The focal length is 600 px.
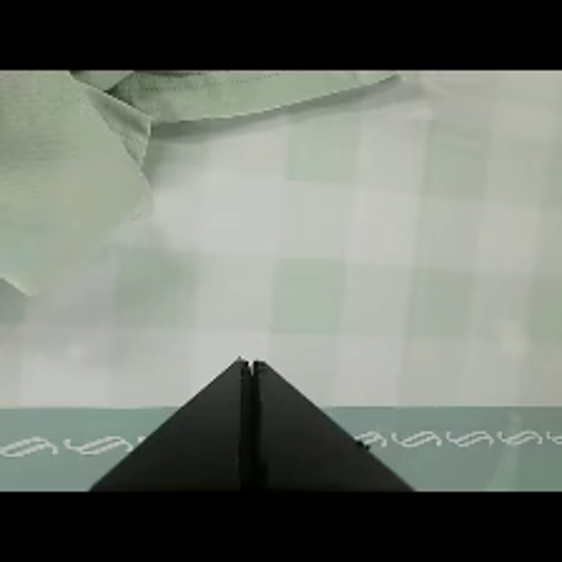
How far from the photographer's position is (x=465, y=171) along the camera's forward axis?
1.085ft

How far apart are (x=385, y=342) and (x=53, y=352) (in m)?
0.17

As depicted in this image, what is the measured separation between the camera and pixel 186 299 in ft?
0.97

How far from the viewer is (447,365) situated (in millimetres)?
340

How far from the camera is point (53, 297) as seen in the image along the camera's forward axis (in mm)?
277

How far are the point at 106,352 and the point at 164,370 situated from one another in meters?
0.03

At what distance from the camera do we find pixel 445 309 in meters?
0.34

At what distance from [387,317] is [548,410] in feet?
0.41

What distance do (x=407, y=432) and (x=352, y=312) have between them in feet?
0.26

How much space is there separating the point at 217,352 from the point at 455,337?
13.7 cm

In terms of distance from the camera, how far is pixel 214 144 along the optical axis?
0.954 feet

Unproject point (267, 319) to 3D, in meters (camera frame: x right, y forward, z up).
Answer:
(0.003, 0.307, -0.015)

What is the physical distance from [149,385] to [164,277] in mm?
53

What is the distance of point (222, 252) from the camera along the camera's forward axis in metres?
0.30

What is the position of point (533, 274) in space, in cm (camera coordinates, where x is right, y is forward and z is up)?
(15.8, 35.0, 1.0)

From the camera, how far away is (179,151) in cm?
28.7

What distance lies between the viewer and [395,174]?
31.9cm

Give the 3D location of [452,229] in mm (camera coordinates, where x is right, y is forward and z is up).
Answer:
(105, 332, 34)
